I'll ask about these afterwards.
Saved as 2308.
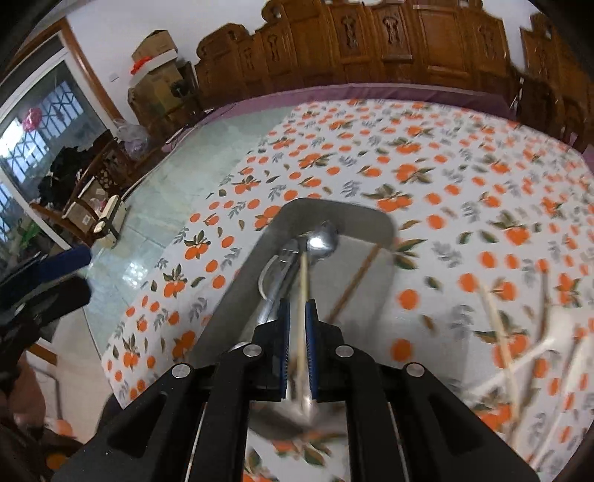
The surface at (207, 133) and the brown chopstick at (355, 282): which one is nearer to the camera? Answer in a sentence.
Depth-wise, of the surface at (207, 133) and the brown chopstick at (355, 282), the nearer is the brown chopstick at (355, 282).
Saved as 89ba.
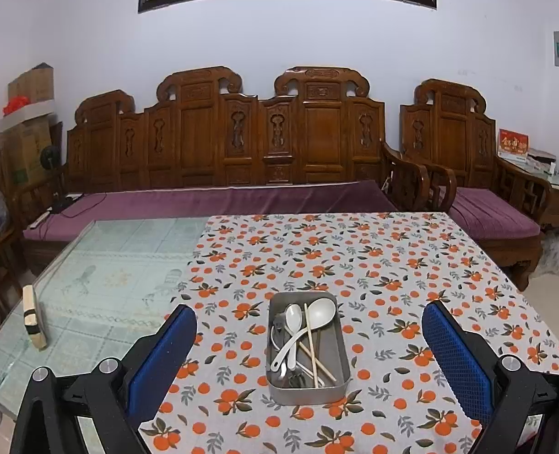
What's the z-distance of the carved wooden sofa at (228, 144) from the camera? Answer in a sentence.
From where the picture was taken, the carved wooden sofa at (228, 144) is about 151.6 centimetres away.
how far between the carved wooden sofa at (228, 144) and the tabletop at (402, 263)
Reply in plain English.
Straight-line distance, the carved wooden sofa at (228, 144) to the tabletop at (402, 263): 117.8 centimetres.
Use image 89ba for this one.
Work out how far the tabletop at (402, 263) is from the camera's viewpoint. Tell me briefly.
The tabletop at (402, 263) is at a depth of 67.0 centimetres.
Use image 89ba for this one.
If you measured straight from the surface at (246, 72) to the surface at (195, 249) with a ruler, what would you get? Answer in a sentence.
The estimated distance from the surface at (195, 249) to the surface at (246, 72) is 113.4 centimetres.
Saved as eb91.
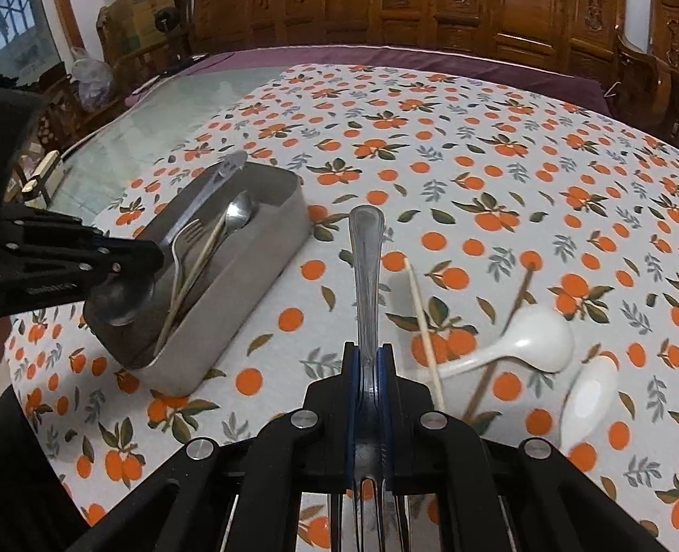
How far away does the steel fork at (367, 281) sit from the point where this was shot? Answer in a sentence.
From the lens, the steel fork at (367, 281) is about 14.3 centimetres away.
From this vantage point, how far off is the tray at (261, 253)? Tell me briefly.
The depth of the tray at (261, 253) is 25.3 centimetres.
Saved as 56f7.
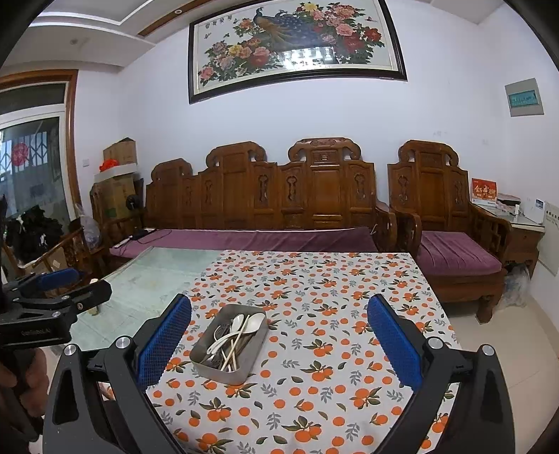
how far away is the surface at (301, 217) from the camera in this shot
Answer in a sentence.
By my estimate, the surface at (301, 217) is 156.6 centimetres from the camera.
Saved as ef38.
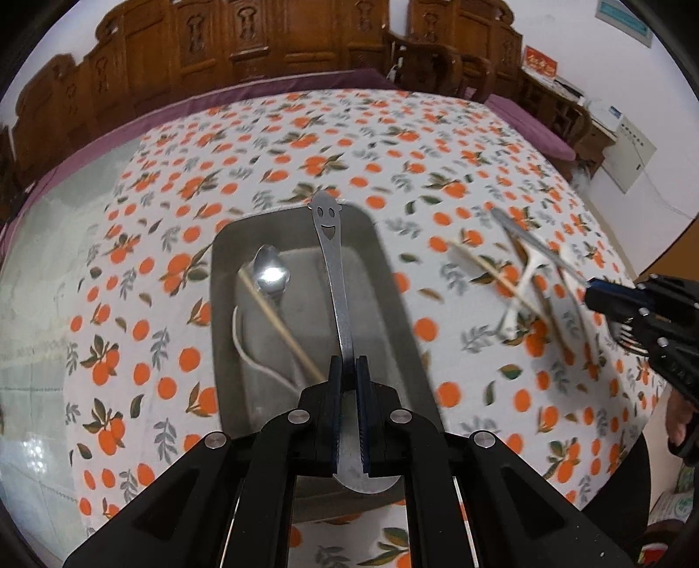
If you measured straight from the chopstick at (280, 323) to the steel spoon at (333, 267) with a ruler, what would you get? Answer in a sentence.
From the chopstick at (280, 323) to the steel spoon at (333, 267) it is 8.4 centimetres.
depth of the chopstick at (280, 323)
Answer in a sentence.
The camera sees the chopstick at (280, 323) at a depth of 20.2 centimetres.
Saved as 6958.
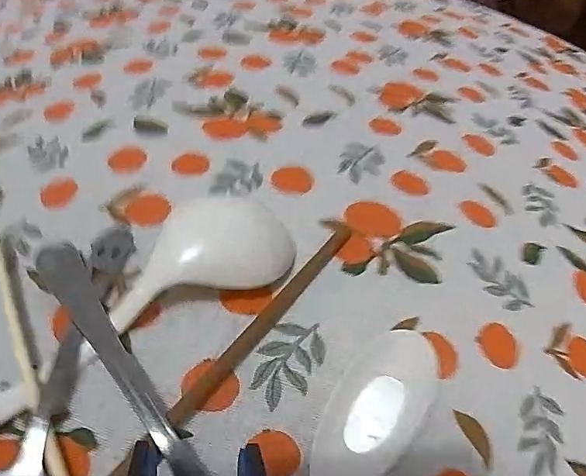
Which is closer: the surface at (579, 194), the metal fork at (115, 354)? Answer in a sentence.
From the camera's viewpoint, the closer of the surface at (579, 194) and the metal fork at (115, 354) is the metal fork at (115, 354).
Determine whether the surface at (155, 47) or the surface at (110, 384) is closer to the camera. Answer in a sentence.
Between the surface at (155, 47) and the surface at (110, 384), the lens is nearest to the surface at (110, 384).
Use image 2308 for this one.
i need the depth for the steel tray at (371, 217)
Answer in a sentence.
The camera depth at the steel tray at (371, 217) is 20.7 centimetres.
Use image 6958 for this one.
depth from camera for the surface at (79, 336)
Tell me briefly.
The camera depth at the surface at (79, 336) is 16.8 centimetres.
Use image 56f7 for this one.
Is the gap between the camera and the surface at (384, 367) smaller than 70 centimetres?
Yep.
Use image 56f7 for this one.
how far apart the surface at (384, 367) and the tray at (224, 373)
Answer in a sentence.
The surface at (384, 367) and the tray at (224, 373) are 33.1 centimetres apart.
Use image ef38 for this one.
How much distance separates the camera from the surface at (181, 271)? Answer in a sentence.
The range from the camera to the surface at (181, 271) is 22.8 centimetres.
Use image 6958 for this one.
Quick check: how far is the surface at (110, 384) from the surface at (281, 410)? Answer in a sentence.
Going straight from the surface at (110, 384) to the surface at (281, 410) covers 6.4 centimetres.
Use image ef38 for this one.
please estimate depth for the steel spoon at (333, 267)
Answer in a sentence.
The steel spoon at (333, 267) lies at roughly 14.0 centimetres from the camera.
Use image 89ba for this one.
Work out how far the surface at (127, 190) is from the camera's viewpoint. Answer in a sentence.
The camera is separated from the surface at (127, 190) by 160.4 centimetres.
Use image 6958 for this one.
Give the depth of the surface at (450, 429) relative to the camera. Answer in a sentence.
In camera coordinates, the surface at (450, 429) has a depth of 16.3 centimetres.
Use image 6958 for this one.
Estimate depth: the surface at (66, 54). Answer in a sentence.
The surface at (66, 54) lies at roughly 33.8 centimetres from the camera.
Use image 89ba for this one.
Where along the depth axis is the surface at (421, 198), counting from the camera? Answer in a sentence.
Relative to the camera, the surface at (421, 198) sits at a depth of 97.2 centimetres.
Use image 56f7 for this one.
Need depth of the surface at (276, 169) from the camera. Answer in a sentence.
From where the picture was taken, the surface at (276, 169) is about 160.0 centimetres away.
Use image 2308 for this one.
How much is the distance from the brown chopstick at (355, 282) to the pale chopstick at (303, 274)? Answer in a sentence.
As the crow flies, the brown chopstick at (355, 282) to the pale chopstick at (303, 274) is 5.3 centimetres.
